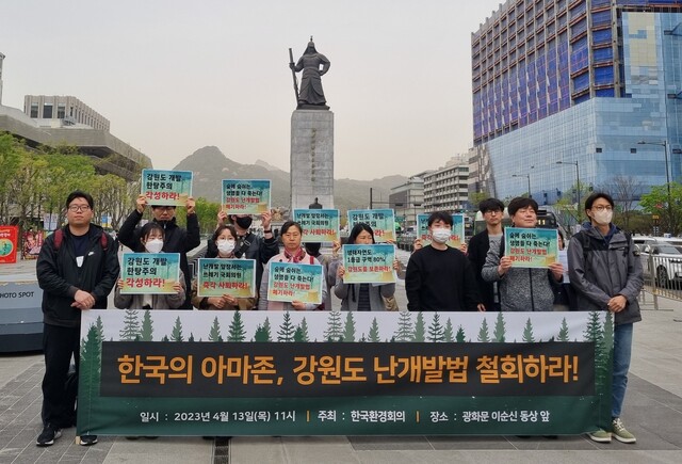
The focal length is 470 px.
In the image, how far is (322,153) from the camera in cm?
2080

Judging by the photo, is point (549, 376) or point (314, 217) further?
point (314, 217)

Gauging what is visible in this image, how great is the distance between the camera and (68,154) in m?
46.7

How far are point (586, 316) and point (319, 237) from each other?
8.77 ft

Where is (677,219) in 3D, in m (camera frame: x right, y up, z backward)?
(28.09, 1.07, -39.44)

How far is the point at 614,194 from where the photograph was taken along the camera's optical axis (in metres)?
65.0

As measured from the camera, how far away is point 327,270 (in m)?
4.80

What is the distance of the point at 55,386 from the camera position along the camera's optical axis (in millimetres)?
3977

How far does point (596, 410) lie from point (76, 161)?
4169 centimetres

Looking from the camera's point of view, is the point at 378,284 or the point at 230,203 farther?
the point at 230,203

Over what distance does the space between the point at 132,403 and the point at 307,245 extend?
241 centimetres

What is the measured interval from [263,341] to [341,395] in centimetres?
77

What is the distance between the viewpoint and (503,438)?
398 cm

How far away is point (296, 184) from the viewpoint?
20672mm

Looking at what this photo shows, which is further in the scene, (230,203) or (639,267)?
(230,203)

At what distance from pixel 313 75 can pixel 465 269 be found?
17861 millimetres

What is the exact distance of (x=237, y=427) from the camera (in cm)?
381

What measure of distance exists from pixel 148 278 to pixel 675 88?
86.3 metres

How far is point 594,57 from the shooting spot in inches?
2869

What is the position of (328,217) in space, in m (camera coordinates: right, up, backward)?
(-0.13, 0.16, -5.16)

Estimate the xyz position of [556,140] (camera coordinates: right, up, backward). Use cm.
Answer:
(3534, 1501, -7731)
